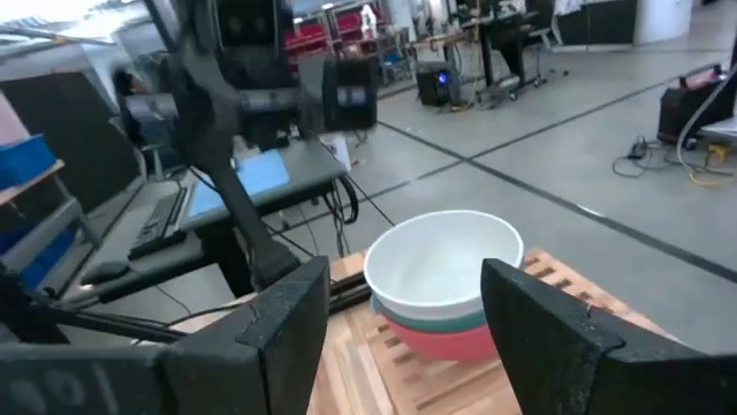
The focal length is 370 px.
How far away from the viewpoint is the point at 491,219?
1.268ft

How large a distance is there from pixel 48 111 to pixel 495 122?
436.2cm

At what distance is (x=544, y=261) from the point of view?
1.530 feet

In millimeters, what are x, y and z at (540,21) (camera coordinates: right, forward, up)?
(2271, 5065, 2584)

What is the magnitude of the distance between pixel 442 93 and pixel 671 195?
3082 mm

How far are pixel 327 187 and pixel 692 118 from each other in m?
2.374

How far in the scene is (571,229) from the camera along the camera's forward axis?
201.3 cm

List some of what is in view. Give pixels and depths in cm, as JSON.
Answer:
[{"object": "white bowl", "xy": [443, 259], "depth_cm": 42.3}, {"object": "red bowl", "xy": [451, 338], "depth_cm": 32.2}]

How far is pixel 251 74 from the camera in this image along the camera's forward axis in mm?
295

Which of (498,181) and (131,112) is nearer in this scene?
(131,112)

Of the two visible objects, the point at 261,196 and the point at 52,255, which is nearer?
the point at 261,196

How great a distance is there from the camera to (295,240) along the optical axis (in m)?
2.553

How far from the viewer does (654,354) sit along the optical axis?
55 millimetres

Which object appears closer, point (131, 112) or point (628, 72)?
point (131, 112)

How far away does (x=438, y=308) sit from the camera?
12.05 inches

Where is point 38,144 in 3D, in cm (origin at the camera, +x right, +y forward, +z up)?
(-208.6, 229.2, 40.8)

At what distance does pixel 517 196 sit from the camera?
8.013ft
